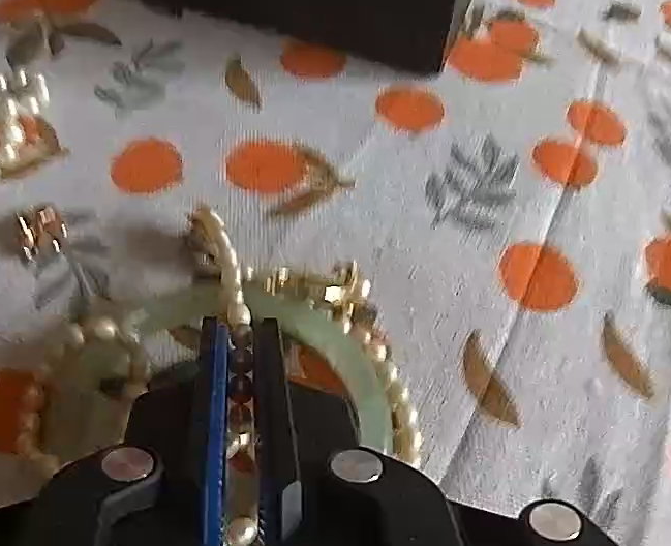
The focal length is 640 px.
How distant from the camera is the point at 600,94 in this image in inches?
7.90

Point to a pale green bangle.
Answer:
[363,365]

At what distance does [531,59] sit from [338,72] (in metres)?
0.07

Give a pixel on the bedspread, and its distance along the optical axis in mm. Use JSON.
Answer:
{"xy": [606, 210], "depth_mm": 173}

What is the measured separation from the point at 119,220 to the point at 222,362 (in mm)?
70

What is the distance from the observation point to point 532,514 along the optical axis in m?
0.08

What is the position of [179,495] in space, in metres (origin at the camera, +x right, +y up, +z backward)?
(-0.020, -0.030, -0.079)

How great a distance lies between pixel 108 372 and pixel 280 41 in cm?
12.6

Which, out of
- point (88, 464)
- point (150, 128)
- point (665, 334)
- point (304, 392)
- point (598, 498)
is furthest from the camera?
point (150, 128)

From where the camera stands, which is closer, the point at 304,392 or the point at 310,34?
the point at 304,392

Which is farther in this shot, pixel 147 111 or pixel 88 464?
pixel 147 111

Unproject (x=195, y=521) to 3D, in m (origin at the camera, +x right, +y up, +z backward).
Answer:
(-0.017, -0.033, -0.077)

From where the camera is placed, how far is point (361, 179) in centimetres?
17.3

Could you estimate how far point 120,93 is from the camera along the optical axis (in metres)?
0.19

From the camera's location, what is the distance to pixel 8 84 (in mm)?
182

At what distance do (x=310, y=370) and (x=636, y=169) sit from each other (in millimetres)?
122

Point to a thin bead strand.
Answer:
[241,386]

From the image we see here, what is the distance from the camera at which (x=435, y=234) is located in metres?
0.17

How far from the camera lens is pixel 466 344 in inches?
5.84

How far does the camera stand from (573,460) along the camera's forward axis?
134mm
